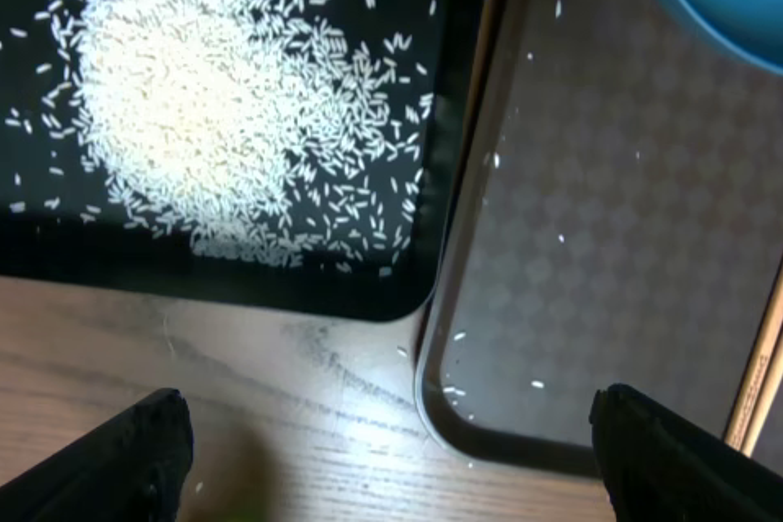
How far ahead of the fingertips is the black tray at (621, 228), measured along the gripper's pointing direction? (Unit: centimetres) Approximately 17.1 centimetres.
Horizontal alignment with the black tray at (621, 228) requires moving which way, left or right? Right.
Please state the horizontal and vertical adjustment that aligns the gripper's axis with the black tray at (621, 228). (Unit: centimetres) 11.9 centimetres right and 4.6 centimetres down.
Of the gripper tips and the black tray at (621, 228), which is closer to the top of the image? The black tray at (621, 228).
